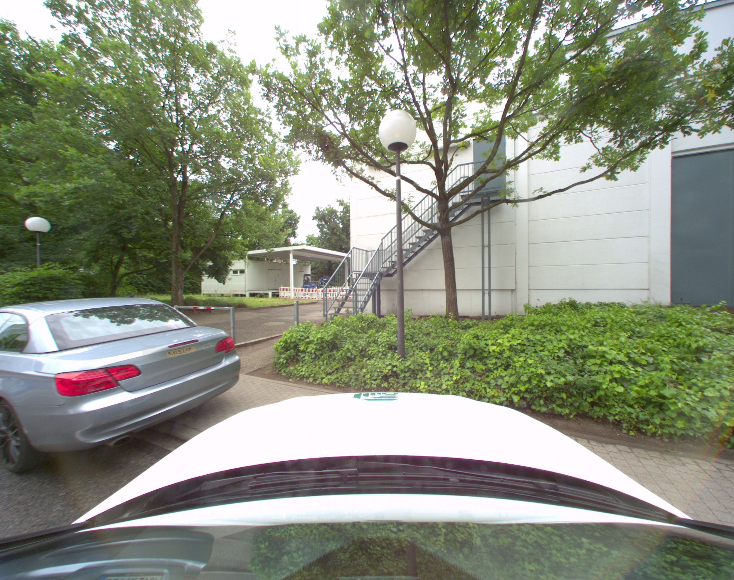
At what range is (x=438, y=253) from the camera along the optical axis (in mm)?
10278

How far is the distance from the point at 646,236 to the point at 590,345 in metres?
7.41

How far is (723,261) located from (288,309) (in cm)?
1664

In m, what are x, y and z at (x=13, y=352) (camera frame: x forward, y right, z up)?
(2.65, -3.47, -0.61)

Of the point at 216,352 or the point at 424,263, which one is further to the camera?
the point at 424,263

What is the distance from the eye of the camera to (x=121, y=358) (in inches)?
92.9

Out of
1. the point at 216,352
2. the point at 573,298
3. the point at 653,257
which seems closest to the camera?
the point at 216,352

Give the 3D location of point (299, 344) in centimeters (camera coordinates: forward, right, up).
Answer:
(511, -136, -103)

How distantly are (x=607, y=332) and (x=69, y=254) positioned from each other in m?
21.4

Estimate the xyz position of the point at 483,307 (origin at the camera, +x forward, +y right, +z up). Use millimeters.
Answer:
(9736, 3939, -664)

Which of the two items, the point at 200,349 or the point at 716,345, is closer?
the point at 200,349

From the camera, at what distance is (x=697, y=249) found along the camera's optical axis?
7.53 metres

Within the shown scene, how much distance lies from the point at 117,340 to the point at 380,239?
933 centimetres

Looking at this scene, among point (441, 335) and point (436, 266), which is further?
point (436, 266)

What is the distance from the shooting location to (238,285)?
27.3 metres

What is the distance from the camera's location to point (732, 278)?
7251 mm

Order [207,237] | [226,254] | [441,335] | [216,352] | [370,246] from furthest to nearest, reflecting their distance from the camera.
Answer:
1. [226,254]
2. [207,237]
3. [370,246]
4. [441,335]
5. [216,352]

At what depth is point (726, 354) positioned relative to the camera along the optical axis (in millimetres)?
2913

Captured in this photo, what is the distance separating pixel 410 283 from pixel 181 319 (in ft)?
27.1

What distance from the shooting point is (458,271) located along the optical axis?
9982mm

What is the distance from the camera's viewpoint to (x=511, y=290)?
30.7 ft

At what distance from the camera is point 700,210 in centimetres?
751

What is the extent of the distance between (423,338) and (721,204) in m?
9.19
